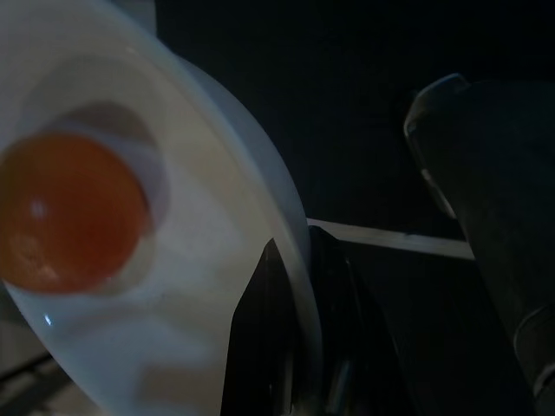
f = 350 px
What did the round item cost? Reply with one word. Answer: Unknown
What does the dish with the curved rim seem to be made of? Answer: Ceramic or hard plastic
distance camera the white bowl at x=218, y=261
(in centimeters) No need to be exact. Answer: 14
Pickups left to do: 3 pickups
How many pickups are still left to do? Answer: 3 pickups
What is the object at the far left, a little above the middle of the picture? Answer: It is a round orange-red item that looks like a tomato or other fruit.
